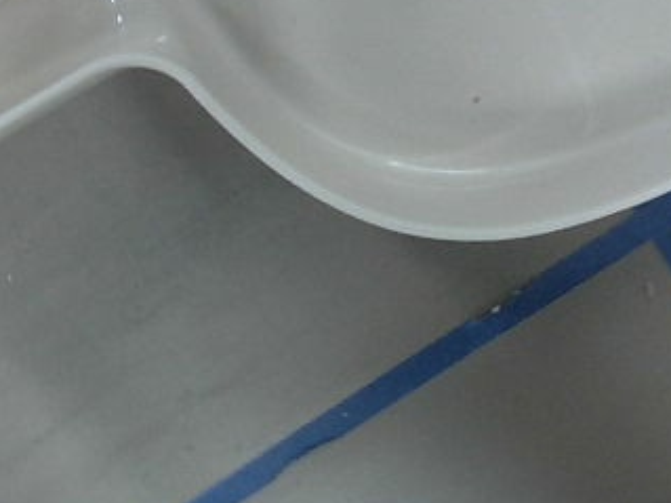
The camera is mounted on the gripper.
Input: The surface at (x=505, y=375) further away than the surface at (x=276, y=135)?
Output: yep
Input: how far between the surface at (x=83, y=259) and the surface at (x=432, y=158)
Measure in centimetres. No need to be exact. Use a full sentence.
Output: From the surface at (x=83, y=259) to the surface at (x=432, y=158) it is 11 centimeters.
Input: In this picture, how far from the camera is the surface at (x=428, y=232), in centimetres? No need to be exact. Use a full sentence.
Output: The surface at (x=428, y=232) appears at a camera distance of 26 centimeters.
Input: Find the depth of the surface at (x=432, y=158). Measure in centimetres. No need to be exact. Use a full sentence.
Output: From the lens, the surface at (x=432, y=158) is about 30 centimeters away.
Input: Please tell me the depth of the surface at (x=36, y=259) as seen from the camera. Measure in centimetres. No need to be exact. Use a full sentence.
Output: Along the camera's viewing axis, the surface at (x=36, y=259) is 30 centimeters out.
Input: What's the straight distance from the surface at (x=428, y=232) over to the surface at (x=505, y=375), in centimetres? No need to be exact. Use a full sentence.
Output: The surface at (x=428, y=232) and the surface at (x=505, y=375) are 8 centimeters apart.
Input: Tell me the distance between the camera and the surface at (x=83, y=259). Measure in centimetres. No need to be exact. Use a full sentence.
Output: The depth of the surface at (x=83, y=259) is 30 centimeters.
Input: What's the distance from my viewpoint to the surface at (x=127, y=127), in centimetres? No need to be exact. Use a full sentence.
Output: In this image, the depth of the surface at (x=127, y=127) is roughly 30 centimeters.
